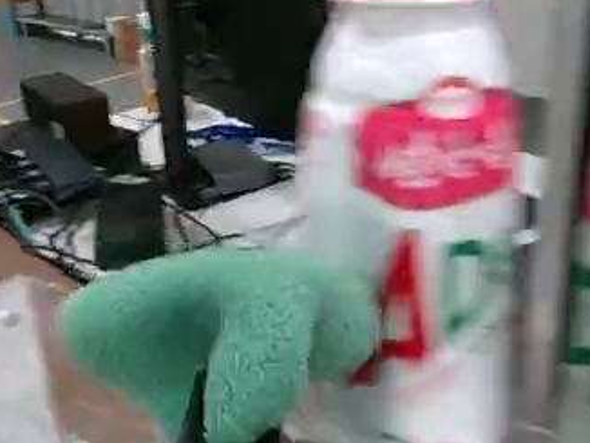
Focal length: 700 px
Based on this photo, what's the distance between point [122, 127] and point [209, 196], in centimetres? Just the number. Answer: 25.8
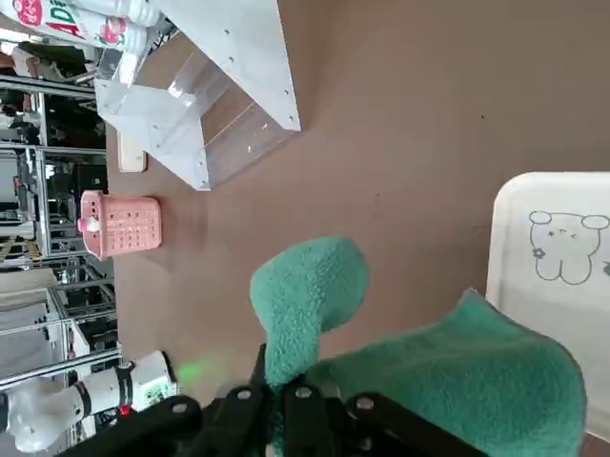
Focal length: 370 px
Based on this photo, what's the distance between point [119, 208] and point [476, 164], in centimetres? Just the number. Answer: 95.5
